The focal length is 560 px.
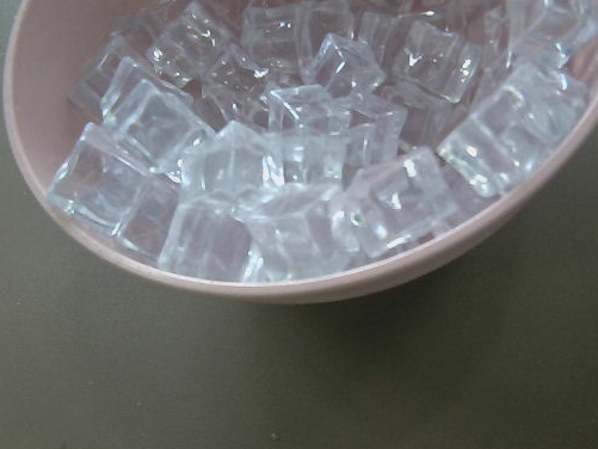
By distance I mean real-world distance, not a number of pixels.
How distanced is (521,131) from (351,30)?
117 millimetres

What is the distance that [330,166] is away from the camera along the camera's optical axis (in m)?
0.18

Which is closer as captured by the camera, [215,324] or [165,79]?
[165,79]

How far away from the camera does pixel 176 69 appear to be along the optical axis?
0.23 m

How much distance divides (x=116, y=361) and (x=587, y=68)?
0.712 feet

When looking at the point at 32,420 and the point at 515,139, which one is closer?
the point at 515,139

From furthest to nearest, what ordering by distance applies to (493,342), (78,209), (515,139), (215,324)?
(215,324) → (493,342) → (78,209) → (515,139)

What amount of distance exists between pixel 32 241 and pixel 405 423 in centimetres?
20.4

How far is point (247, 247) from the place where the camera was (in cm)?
16.2

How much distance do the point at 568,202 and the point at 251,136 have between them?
0.453ft

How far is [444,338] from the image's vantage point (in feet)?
0.72

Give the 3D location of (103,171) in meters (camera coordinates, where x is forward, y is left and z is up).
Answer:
(0.176, 0.061, 0.017)

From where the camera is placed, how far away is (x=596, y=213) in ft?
0.73

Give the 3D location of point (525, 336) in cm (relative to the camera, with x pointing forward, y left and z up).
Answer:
(21.3, -8.8, -4.3)

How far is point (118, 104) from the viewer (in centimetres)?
19.5

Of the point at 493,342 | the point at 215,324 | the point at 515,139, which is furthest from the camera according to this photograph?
the point at 215,324

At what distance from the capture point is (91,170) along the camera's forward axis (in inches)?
6.88

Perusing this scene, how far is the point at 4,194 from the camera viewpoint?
11.91 inches

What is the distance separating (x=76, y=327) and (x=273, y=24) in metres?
0.17

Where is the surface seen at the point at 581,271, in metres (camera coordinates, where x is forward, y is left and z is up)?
(0.216, -0.111, -0.019)

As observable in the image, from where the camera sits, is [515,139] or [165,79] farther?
[165,79]

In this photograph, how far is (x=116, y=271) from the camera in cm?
26.8

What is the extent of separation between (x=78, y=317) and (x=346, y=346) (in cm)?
12.9
